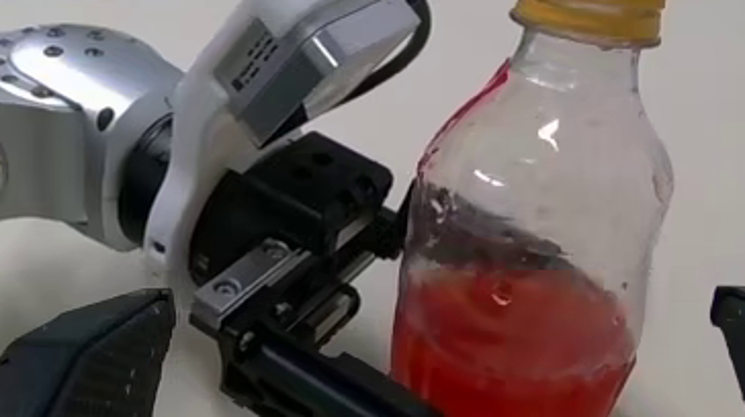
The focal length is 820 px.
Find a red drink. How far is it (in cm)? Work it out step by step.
Location: (508, 409)
Opposite edges: (408, 223), (648, 275)
Span in pixels = sqrt((648 - 408)^2 + (275 - 223)^2) = 246 px
Real span ≈ 5.5 cm
Depth = focal length * real span / span in pixels = 820 * 5.5 / 246 = 18.3 cm
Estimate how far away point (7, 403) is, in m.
0.068
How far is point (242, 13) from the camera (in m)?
0.181
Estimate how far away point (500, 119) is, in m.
0.172
